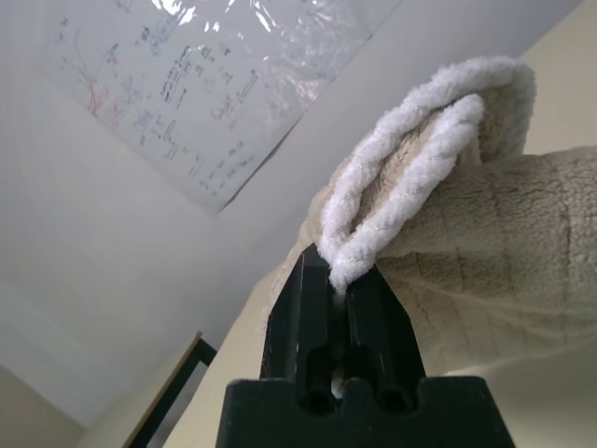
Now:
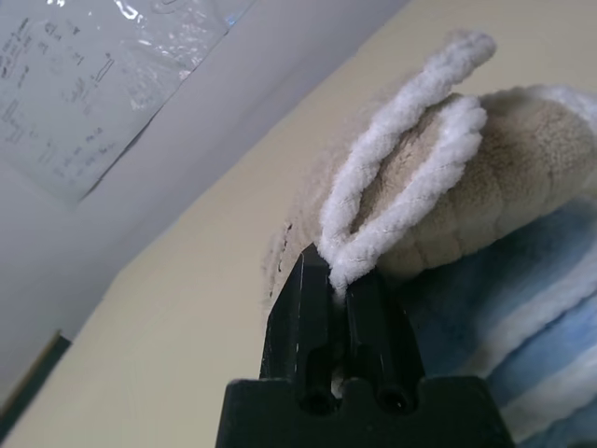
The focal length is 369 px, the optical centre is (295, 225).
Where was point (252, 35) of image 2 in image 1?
[397, 36]
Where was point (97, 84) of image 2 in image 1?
[242, 100]
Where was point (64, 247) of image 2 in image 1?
[204, 255]
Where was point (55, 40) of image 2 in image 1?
[209, 62]
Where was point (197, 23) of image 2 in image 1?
[339, 31]
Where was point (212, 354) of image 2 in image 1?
hidden
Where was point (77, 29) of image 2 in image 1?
[228, 50]
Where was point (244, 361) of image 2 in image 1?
out of view
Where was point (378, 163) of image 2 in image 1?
moved
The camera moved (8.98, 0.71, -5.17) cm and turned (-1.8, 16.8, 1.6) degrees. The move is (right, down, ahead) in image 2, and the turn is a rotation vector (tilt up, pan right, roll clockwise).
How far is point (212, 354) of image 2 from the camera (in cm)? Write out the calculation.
Same point in image 1: hidden, so can't triangulate
Depth by eye ≈ 37.8 cm
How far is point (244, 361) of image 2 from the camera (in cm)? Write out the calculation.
Same point in image 1: out of view, so can't triangulate
Depth by eye ≈ 32.9 cm
